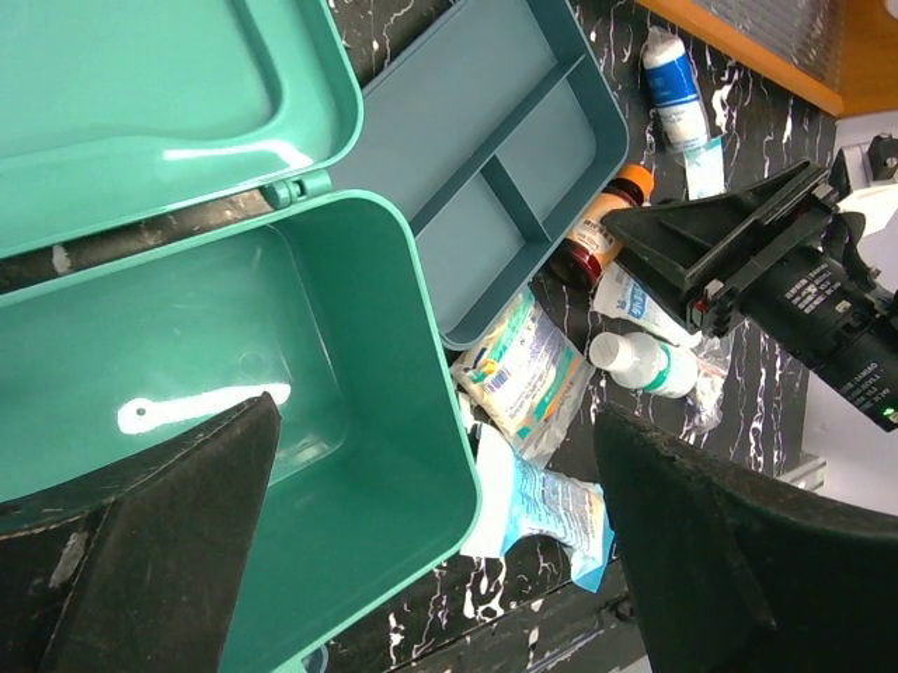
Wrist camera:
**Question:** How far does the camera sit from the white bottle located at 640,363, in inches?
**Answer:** Approx. 16.7 inches

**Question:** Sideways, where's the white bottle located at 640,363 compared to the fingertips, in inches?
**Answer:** Right 6.2 inches

